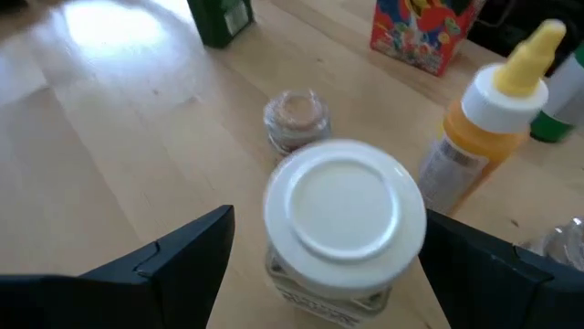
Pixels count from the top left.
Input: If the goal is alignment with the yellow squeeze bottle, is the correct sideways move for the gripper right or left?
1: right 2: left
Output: 1
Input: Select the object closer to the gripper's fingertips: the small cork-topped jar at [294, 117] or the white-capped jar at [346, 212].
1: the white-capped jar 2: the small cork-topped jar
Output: 1
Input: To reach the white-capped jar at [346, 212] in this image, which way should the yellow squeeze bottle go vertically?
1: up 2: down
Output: 2
